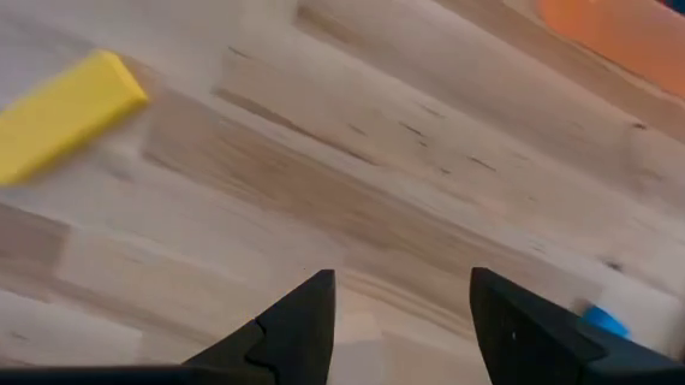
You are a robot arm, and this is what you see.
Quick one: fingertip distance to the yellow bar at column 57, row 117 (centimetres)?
17.6
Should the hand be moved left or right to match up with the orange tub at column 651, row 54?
right
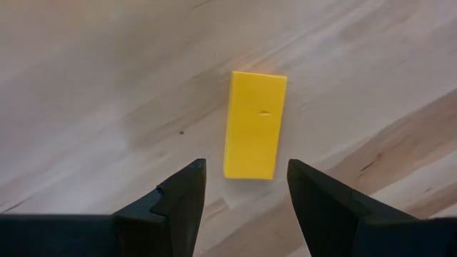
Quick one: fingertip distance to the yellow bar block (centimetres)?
2.6
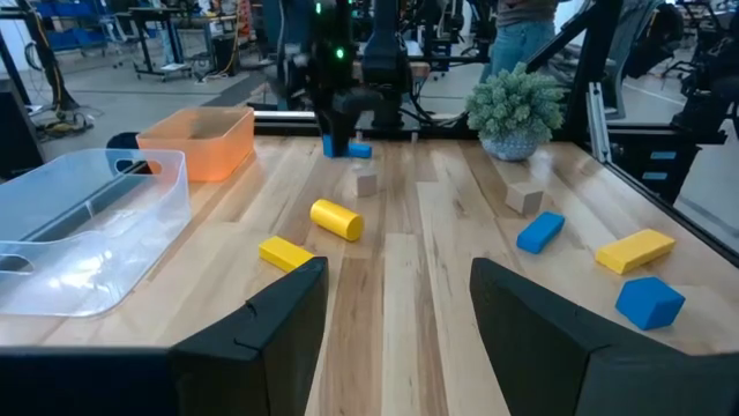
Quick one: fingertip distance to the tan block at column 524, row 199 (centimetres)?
40.2
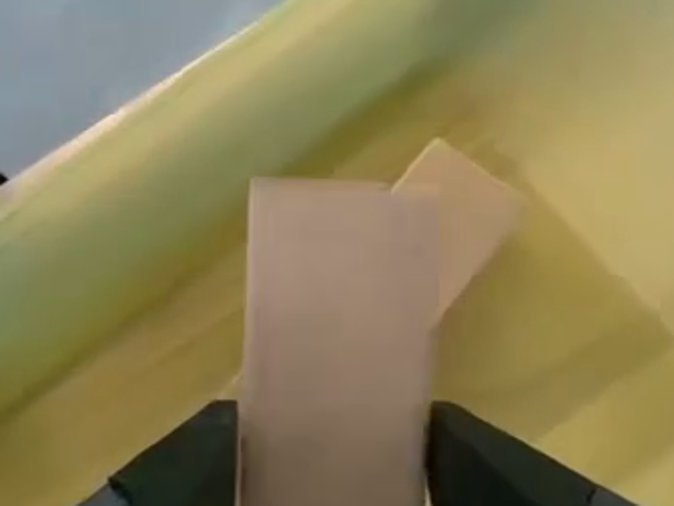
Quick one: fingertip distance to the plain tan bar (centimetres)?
1.1
